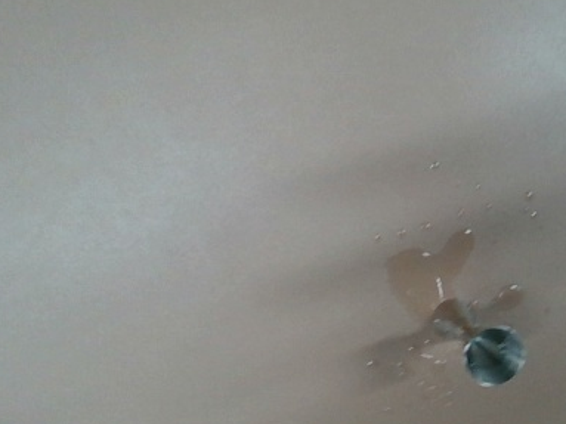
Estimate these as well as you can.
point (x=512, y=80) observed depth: 52 cm
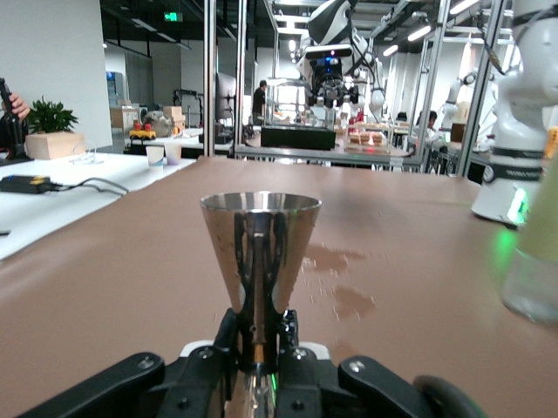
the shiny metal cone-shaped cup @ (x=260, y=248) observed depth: 11 cm
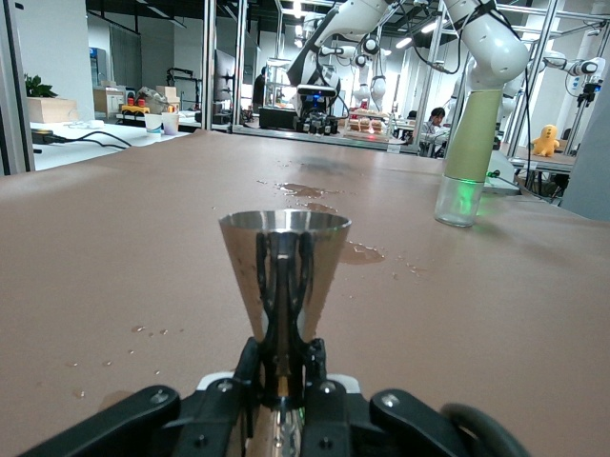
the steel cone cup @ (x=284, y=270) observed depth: 11 cm
